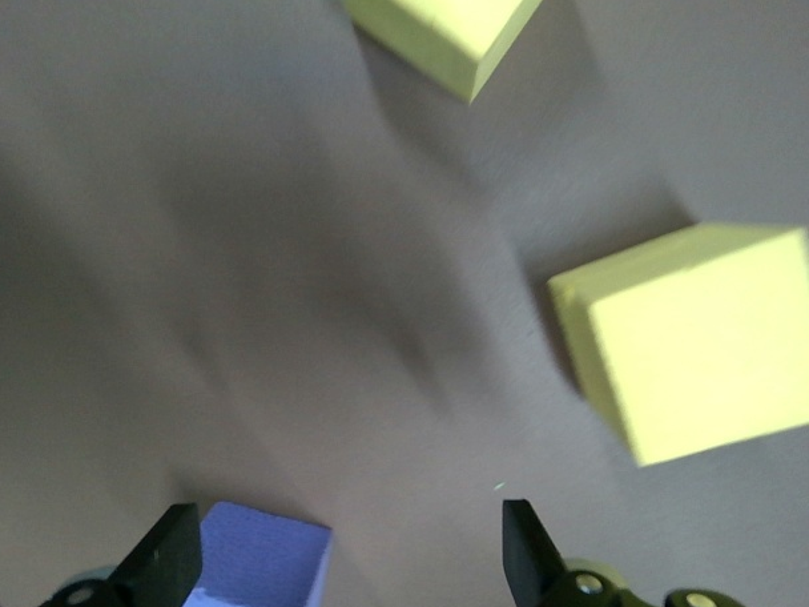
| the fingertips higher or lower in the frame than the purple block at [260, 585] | higher |
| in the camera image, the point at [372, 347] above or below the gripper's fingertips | above |
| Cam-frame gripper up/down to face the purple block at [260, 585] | down |
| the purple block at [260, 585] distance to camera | 20.3 cm |
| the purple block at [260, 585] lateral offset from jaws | 3.9 cm to the left |
